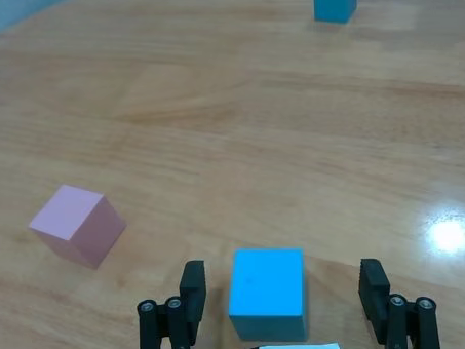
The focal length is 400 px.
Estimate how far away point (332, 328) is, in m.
0.180
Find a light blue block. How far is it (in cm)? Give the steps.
Pixel: (267, 293)
Endpoints: (229, 295), (306, 295)
Size in the image = 306 − 229 = 77 px
Real size ≈ 3.1 cm
Depth = focal length × real size ÷ size in the image = 400 × 3.1 ÷ 77 = 16.1 cm
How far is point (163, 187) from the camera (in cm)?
25.5
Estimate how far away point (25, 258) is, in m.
0.234
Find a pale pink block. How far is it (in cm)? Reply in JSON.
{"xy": [77, 225], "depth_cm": 20.5}
